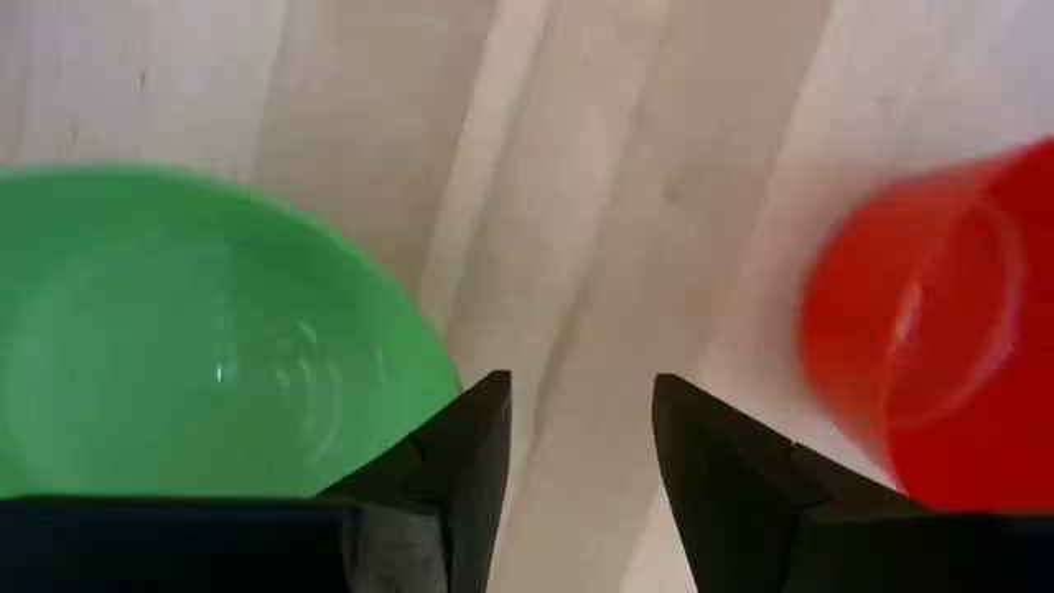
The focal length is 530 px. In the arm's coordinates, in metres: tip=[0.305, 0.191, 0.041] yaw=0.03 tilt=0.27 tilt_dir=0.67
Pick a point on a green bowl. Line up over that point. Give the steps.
Green bowl: at (196, 345)
Where the gripper would land: (527, 332)
Offset right in the picture ≈ -0.095 m
Offset up in the picture ≈ 0.000 m
Picture right, in the arm's axes = (cos(yaw), sin(yaw)) = (cos(0.03), sin(0.03)) = (1.000, 0.030)
Picture up, in the arm's axes = (-sin(yaw), cos(yaw)) = (-0.030, 1.000)
Move = offset right × picture right + offset up × picture up = -0.095 × (1.000, 0.030) + 0.000 × (-0.030, 1.000) = (-0.095, -0.003) m
Target = tip + move = (0.305, 0.191) + (-0.095, -0.003) = (0.210, 0.188) m
Length of the move = √((-0.095)² + (-0.003)²) = 0.095 m
Already lined up (within 0.02 m)? 0.095 ≥ 0.02, so no
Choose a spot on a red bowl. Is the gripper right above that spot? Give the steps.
Red bowl: at (939, 330)
Where the gripper would land: (527, 332)
Offset right in the picture ≈ 0.159 m
Offset up in the picture ≈ -0.009 m
Picture right, in the arm's axes = (cos(yaw), sin(yaw)) = (cos(0.03), sin(0.03)) = (1.000, 0.030)
Picture up, in the arm's axes = (-sin(yaw), cos(yaw)) = (-0.030, 1.000)
Move = offset right × picture right + offset up × picture up = 0.159 × (1.000, 0.030) + (-0.009) × (-0.030, 1.000) = (0.159, -0.004) m
Target = tip + move = (0.305, 0.191) + (0.159, -0.004) = (0.464, 0.187) m
Length of the move = √(0.159² + (-0.004)²) = 0.159 m
Lined up (within 0.02 m)? 0.159 ≥ 0.02, so no
